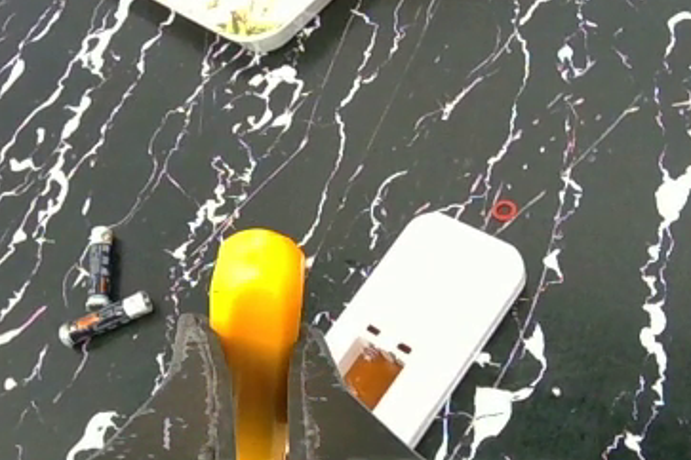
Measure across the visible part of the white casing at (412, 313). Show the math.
Physical size ≈ 4.8 cm
Edges: (366, 282), (475, 356)
Size in the image = √((475 - 366)² + (356 - 282)²) = 132 px
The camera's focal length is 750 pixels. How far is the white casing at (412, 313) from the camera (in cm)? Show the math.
Distance from the camera = focal length × physical size / size in the image = 750 × 4.8 / 132 = 27.3 cm
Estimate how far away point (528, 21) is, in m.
0.342
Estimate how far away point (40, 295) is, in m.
0.356
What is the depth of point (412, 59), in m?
0.354
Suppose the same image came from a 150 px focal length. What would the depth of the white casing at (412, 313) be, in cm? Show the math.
Distance from the camera = focal length × physical size / size in the image = 150 × 4.8 / 132 = 5.5 cm
